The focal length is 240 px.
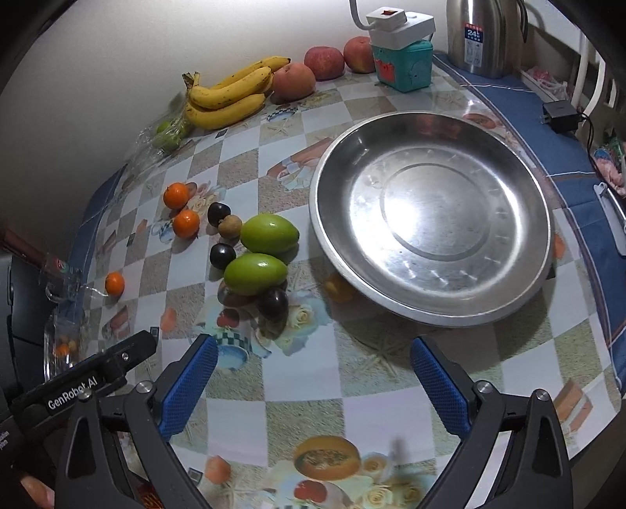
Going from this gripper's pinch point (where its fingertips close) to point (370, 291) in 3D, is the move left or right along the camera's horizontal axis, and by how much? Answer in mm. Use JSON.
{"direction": "right", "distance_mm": 38}

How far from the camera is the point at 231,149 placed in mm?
316

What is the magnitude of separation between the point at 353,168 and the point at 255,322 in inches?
7.13

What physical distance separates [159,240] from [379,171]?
0.305 meters

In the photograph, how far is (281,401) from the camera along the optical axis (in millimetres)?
176

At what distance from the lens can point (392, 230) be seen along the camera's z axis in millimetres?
206

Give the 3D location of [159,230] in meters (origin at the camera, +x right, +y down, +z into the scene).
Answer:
(-0.229, -0.059, 0.306)

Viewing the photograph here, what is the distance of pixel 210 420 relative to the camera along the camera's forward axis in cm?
18.3

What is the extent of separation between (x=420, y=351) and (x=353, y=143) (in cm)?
21.3

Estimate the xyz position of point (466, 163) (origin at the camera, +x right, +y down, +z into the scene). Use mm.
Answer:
(170, -116, 206)

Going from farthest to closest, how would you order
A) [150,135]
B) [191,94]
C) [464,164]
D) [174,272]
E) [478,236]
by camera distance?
[150,135]
[191,94]
[174,272]
[464,164]
[478,236]

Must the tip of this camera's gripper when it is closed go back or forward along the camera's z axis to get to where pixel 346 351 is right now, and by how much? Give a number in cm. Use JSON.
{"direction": "forward", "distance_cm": 5.0}

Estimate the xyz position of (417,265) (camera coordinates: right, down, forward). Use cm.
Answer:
(8.8, -0.3, 18.8)

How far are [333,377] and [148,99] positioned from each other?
2.197 ft

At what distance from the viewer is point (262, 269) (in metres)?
0.194

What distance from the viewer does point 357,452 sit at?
0.141m

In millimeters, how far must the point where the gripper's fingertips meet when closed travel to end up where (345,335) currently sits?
63

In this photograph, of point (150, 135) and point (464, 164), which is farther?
point (150, 135)

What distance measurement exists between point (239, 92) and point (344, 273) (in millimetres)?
363

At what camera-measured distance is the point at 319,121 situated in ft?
0.943

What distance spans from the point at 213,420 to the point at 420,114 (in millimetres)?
388

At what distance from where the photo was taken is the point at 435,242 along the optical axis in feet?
0.624

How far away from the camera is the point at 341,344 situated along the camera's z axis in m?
0.183

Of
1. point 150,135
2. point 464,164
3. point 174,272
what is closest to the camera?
point 464,164

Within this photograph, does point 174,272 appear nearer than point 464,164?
No

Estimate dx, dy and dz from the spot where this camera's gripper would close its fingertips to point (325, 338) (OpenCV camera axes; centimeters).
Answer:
(1.0, 1.9, 5.9)

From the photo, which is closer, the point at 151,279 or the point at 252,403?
the point at 252,403
